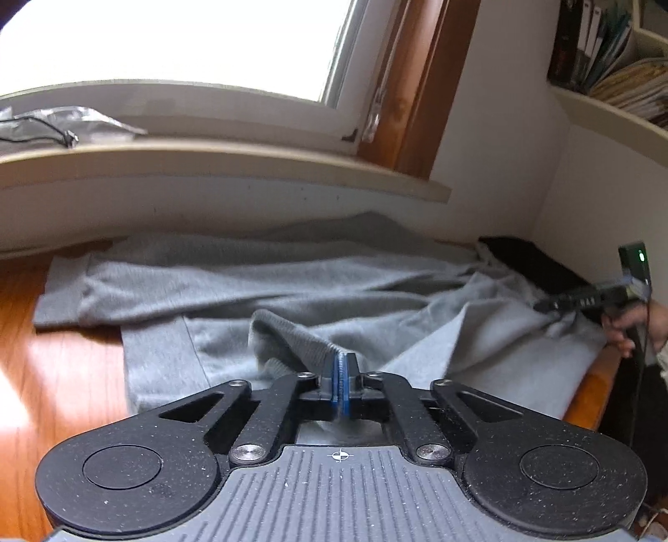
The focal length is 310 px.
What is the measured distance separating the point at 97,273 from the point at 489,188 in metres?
0.700

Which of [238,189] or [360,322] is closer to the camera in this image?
[360,322]

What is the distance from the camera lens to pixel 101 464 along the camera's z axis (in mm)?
42

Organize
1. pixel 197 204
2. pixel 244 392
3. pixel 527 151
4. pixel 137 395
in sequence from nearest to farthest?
pixel 244 392
pixel 137 395
pixel 197 204
pixel 527 151

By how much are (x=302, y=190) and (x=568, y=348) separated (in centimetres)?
41.3

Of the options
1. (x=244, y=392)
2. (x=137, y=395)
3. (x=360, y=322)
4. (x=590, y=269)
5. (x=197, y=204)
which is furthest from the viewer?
(x=590, y=269)

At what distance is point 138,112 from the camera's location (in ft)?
0.992

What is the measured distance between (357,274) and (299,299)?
0.090 metres

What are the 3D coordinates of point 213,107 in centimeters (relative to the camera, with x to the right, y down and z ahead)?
(-17.4, -24.7, 35.8)

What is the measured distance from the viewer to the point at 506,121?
1.702 feet

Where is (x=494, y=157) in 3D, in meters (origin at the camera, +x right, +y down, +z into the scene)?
(0.328, -0.268, 0.560)

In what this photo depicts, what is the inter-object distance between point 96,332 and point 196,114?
0.319m

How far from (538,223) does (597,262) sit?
0.240 m

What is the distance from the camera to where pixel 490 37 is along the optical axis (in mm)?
378

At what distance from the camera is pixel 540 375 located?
259 millimetres

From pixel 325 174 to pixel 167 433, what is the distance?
1.133 ft

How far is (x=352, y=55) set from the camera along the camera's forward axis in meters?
0.410

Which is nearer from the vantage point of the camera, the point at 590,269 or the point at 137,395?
the point at 137,395

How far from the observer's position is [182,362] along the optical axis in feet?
0.577

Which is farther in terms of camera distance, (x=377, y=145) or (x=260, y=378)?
(x=377, y=145)

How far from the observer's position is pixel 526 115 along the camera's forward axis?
0.540 metres

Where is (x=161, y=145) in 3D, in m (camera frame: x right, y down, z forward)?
(-0.181, -0.142, 0.257)

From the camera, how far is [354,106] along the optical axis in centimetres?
46.6
